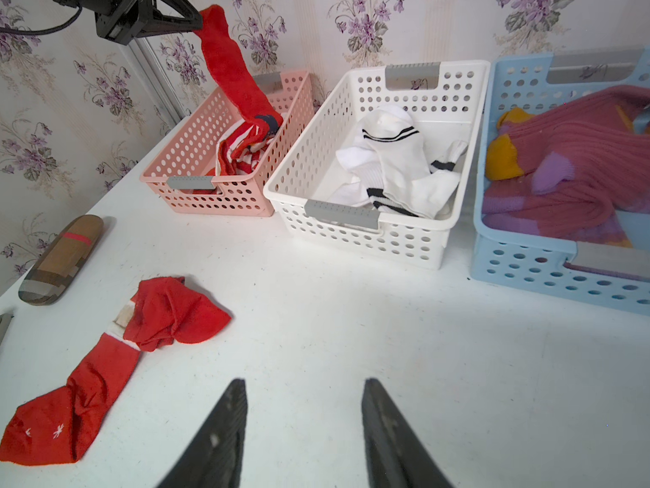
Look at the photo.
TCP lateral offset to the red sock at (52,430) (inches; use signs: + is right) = -10.3
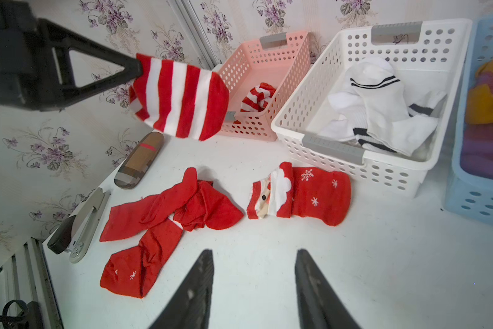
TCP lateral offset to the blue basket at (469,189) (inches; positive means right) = +8.4
